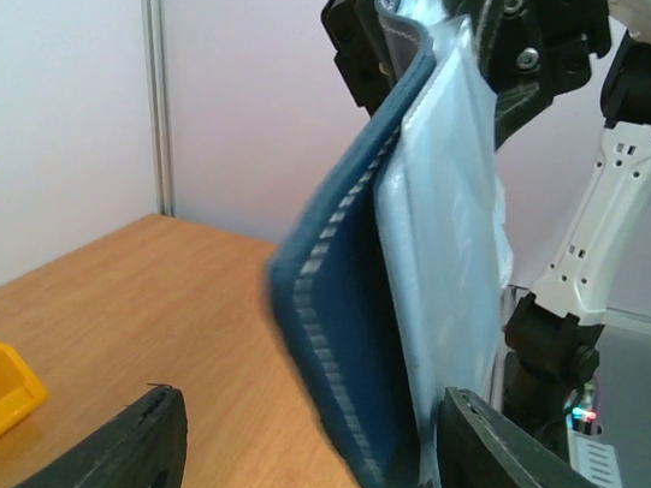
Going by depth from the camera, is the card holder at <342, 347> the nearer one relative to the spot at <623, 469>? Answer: Yes
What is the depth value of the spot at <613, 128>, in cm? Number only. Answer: 45.0
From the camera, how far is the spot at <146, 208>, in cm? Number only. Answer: 100.2
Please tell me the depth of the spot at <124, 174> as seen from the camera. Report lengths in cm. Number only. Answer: 92.0
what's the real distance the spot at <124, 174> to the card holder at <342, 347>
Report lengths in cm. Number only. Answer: 95.0
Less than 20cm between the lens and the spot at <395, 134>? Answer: Yes
